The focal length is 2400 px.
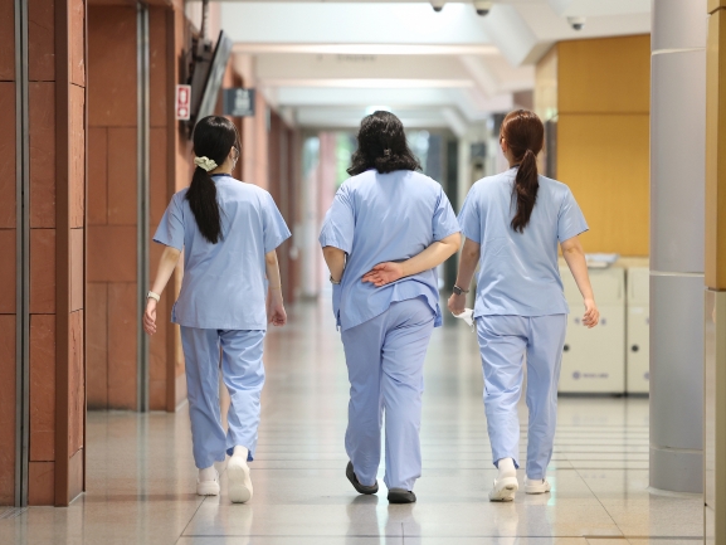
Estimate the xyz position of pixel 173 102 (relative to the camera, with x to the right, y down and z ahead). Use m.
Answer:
(-1.16, -1.04, 14.66)

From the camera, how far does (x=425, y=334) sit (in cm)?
944

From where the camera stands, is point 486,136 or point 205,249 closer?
point 205,249

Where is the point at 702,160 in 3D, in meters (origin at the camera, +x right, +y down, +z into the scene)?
(1.40, -0.46, 9.86)

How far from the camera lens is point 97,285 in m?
14.6

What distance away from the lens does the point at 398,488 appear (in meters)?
9.29

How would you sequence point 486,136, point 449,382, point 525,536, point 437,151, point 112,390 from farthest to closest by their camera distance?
1. point 437,151
2. point 486,136
3. point 449,382
4. point 112,390
5. point 525,536

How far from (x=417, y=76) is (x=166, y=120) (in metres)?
13.4

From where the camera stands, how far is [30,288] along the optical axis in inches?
363

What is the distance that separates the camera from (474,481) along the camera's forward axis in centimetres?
1038

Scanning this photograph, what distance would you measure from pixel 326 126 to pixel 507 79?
1636 centimetres

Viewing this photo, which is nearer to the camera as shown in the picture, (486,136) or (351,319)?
(351,319)

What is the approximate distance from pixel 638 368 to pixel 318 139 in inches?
1244

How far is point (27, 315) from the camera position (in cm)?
920

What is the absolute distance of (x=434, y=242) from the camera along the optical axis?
9.48m

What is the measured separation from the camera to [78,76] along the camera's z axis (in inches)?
377

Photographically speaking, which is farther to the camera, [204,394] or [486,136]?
[486,136]

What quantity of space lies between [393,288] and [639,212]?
8.84m

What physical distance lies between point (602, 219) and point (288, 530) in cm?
976

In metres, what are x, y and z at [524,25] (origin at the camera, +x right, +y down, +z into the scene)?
(1.21, -1.85, 18.01)

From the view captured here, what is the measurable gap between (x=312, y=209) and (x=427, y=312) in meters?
38.2

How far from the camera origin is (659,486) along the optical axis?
998cm

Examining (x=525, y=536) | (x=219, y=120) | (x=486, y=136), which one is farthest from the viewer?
(x=486, y=136)
